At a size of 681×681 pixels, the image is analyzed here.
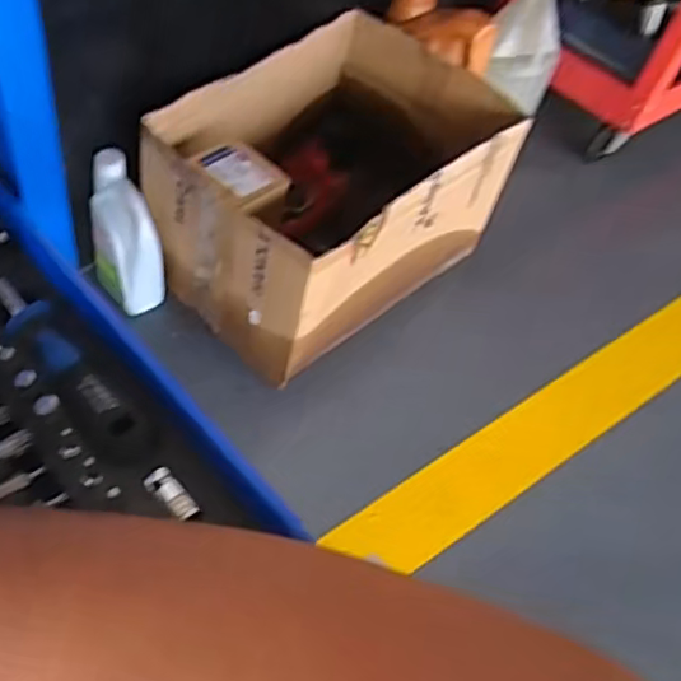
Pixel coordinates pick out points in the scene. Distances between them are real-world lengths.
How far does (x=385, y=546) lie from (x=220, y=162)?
22.97 inches

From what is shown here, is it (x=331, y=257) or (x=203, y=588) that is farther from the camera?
(x=331, y=257)

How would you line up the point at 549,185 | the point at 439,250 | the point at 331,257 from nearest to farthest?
the point at 331,257
the point at 439,250
the point at 549,185

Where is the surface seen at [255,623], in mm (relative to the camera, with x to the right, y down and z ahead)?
(-21, 73, 177)

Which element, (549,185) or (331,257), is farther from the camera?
(549,185)

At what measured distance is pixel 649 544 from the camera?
3.568 feet

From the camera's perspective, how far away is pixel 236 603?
180 mm

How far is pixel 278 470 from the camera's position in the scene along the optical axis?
0.976 meters

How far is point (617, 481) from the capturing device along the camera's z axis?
1.158 m

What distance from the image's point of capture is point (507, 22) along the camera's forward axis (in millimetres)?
1473

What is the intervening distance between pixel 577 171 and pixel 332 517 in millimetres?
875

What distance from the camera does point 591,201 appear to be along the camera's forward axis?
1487mm

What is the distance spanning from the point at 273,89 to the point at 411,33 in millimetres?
225

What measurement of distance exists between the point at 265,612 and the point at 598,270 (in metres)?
1.280

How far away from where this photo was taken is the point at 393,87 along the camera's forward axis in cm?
129.2

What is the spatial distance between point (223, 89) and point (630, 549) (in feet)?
2.977

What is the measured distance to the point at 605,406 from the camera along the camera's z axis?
117.3cm

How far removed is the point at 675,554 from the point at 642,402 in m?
0.232

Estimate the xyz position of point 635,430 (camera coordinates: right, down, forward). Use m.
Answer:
(0.416, 0.149, 1.178)

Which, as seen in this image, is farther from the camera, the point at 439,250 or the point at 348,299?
the point at 439,250

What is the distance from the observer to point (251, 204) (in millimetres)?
1027

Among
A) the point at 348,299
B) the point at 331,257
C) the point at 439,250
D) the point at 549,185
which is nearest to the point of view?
the point at 331,257

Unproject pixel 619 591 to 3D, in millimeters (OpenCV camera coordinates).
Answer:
(382, 363, 1076)
